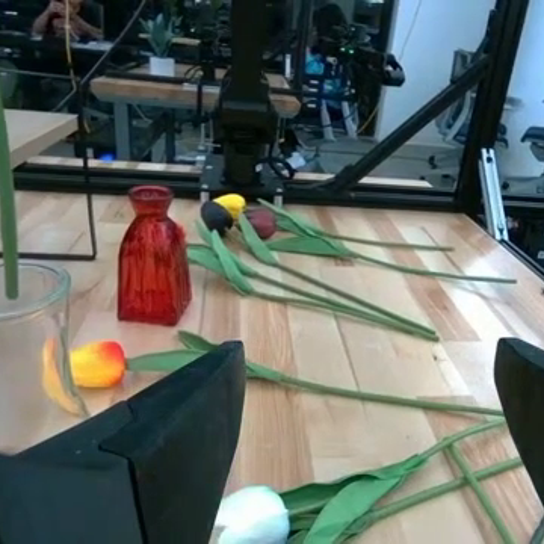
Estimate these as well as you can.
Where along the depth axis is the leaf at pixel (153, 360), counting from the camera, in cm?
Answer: It's 37.3 centimeters away.
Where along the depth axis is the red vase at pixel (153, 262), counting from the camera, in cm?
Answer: It's 40.9 centimeters away.
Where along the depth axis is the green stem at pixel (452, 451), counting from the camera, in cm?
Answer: It's 33.4 centimeters away.
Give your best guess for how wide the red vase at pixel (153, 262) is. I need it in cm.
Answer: About 5.4 centimeters, judging by the image.
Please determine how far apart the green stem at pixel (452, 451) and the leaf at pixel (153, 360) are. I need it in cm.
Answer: Roughly 22.9 centimeters in a straight line.
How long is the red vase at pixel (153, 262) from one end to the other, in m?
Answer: Around 0.116 meters long.
